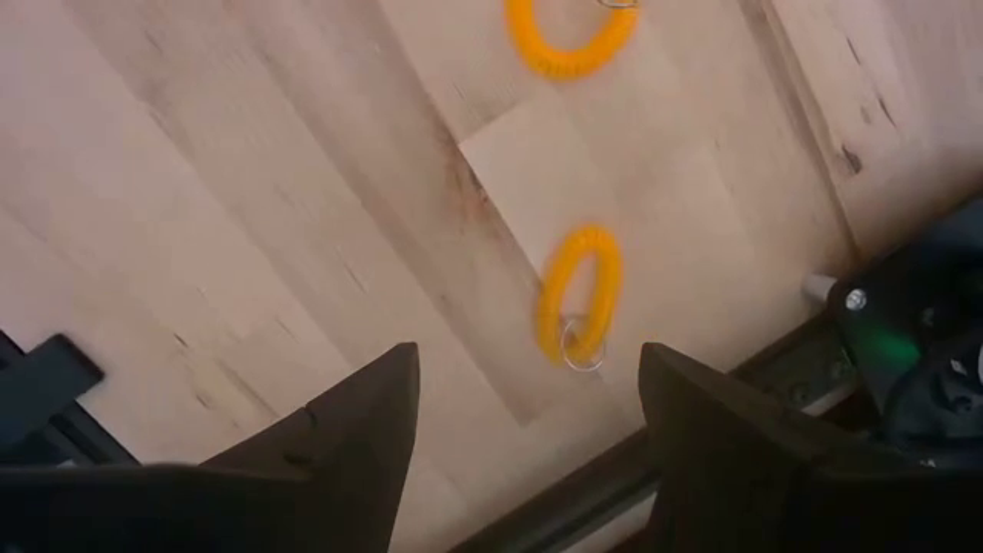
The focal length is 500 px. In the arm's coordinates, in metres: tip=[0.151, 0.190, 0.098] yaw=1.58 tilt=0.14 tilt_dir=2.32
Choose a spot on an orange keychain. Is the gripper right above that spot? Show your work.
Orange keychain: pixel (579, 297)
Going straight down, the gripper lands at: (483, 254)
Error right in the picture ≈ 0.044 m
Error up in the picture ≈ -0.020 m
Picture right, in the arm's axes = (cos(yaw), sin(yaw)) = (cos(1.58), sin(1.58)) = (-0.009, 1.000)
Picture up, in the arm's axes = (-sin(yaw), cos(yaw)) = (-1.000, -0.009)
Move = error right × picture right + error up × picture up = 0.044 × (-0.009, 1.000) + (-0.020) × (-1.000, -0.009) = (0.020, 0.044) m
New position = tip + move = (0.151, 0.190) + (0.020, 0.044) = (0.171, 0.234) m
Distance to move = √(0.020² + 0.044²) = 0.048 m
Lined up (within 0.02 m)? 0.048 ≥ 0.02, so no
